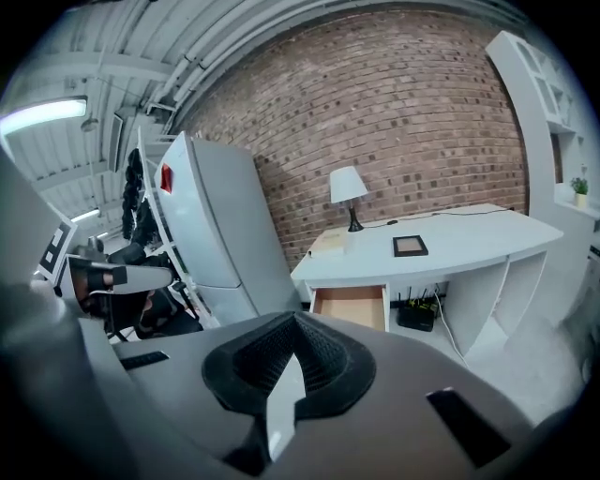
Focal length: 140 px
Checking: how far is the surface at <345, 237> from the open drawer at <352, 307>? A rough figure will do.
About 0.32 metres, straight-line.
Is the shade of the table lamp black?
No, the lampshade is white.
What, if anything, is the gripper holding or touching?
Nothing that can be seen.
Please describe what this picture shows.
A wide-angle view from a gripper shows a white desk with a lamp, a dark-framed item and an open drawer, standing against a brick wall beside a pale refrigerator.
